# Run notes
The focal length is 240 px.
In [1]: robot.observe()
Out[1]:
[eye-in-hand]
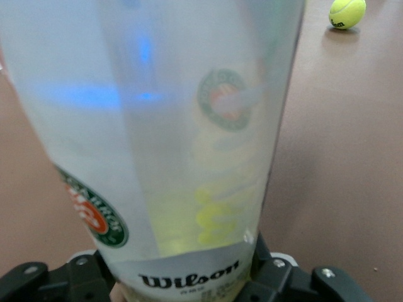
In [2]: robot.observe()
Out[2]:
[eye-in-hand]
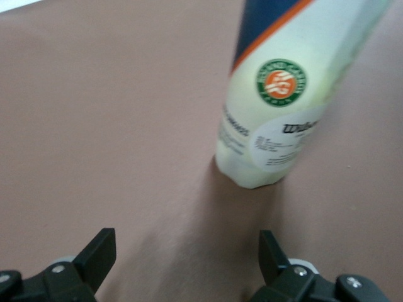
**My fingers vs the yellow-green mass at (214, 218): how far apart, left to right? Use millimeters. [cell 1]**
right 14 millimeters

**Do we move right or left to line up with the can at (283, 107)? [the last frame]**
right

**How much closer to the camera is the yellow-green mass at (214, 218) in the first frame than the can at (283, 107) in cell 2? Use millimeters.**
58 millimeters

